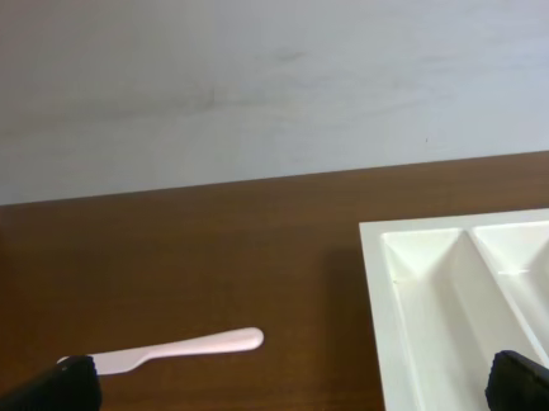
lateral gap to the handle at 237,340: 5 cm left.
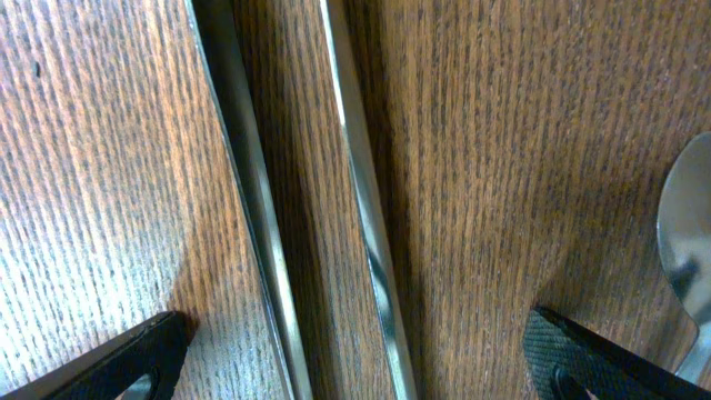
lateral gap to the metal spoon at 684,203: 8 cm right.
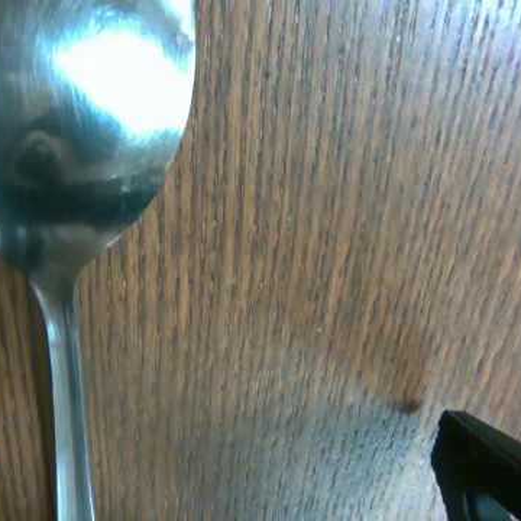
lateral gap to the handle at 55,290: 3 cm left.
